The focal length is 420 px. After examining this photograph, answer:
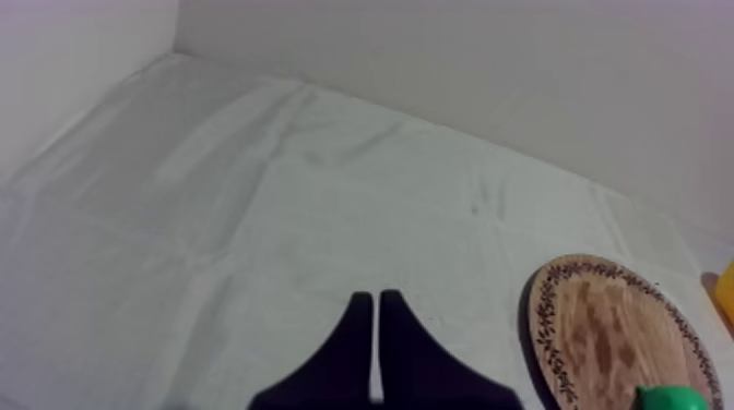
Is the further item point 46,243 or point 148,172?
point 148,172

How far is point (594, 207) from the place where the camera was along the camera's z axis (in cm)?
62.9

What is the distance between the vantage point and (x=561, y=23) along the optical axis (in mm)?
567

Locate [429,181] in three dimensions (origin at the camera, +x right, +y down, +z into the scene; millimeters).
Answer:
(81, -35, 540)

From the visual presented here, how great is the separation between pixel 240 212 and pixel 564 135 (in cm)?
55.6

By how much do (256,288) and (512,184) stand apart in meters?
0.415

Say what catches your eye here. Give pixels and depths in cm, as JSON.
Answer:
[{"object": "plain pale wall", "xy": [436, 65], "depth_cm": 63.4}]

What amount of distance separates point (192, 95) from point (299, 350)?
0.406 m

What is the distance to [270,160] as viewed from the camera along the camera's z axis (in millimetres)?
478

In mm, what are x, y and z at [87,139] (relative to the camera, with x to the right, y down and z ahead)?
(-326, -81, 411)

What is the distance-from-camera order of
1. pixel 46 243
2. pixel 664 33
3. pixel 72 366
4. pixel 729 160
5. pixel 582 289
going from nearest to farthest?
pixel 72 366
pixel 46 243
pixel 582 289
pixel 664 33
pixel 729 160

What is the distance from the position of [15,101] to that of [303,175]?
0.342m

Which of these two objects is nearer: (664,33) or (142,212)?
(142,212)

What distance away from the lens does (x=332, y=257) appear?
0.389m

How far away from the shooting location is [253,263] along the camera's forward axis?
35.8 cm

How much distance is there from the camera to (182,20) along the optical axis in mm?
617

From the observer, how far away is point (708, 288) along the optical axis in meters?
0.562

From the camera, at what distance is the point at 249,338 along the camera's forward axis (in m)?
0.300
